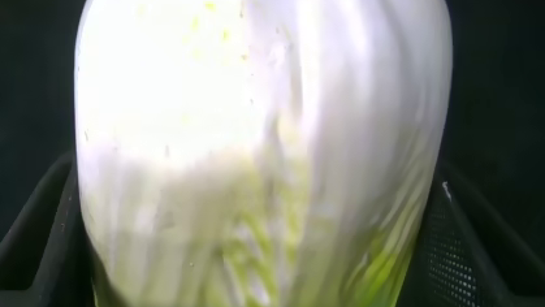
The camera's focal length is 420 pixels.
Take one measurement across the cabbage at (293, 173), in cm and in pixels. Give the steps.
Physical span ≈ 7.6 cm
Opposite edges: (78, 173), (433, 173)
Span in pixels = 433 − 78 = 355 px
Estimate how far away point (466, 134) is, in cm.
18.4
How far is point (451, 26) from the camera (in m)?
0.173
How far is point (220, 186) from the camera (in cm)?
7.6
